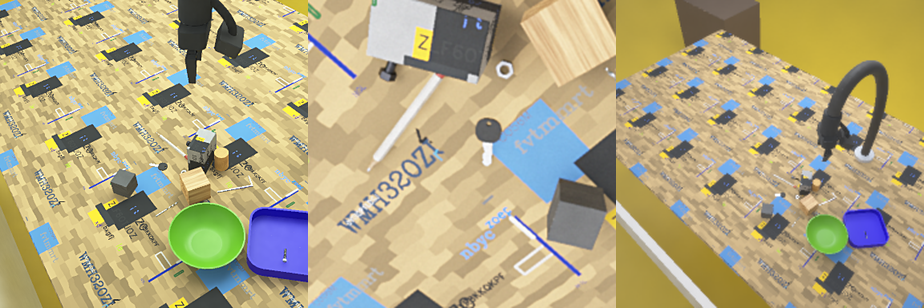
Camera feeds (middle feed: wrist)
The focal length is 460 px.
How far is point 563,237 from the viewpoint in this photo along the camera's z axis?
1.322 feet

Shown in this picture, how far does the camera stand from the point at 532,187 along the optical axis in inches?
17.17

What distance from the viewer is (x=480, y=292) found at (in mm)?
503

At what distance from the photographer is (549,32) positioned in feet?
1.055
